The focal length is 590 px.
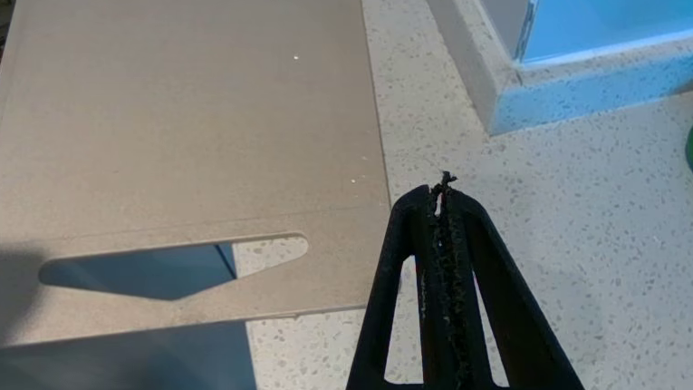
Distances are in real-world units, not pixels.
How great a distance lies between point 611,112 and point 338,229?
201 mm

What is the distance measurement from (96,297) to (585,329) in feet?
0.897

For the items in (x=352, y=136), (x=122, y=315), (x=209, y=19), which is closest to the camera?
(x=122, y=315)

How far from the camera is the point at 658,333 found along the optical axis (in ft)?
0.999

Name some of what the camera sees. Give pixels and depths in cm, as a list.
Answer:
- counter [596,280]: 32.3 cm
- cutting board [181,99]: 40.1 cm

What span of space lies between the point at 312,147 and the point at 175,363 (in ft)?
1.553

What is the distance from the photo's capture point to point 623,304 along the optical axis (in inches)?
12.38

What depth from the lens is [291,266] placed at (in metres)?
0.336

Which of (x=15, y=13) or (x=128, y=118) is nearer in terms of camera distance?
(x=128, y=118)

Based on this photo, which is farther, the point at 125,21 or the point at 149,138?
the point at 125,21

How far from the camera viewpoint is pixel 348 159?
37.0cm

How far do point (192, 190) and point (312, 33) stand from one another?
147 mm

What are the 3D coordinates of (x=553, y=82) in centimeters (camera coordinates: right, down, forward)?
(12.5, -6.7, 34.6)

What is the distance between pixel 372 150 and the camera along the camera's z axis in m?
0.373

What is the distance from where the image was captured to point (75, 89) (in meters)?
0.411

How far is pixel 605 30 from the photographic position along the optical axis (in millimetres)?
339

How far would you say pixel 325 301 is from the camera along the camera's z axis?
1.057 feet

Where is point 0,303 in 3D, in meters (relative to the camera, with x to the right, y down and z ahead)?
(-0.194, 0.061, 0.335)
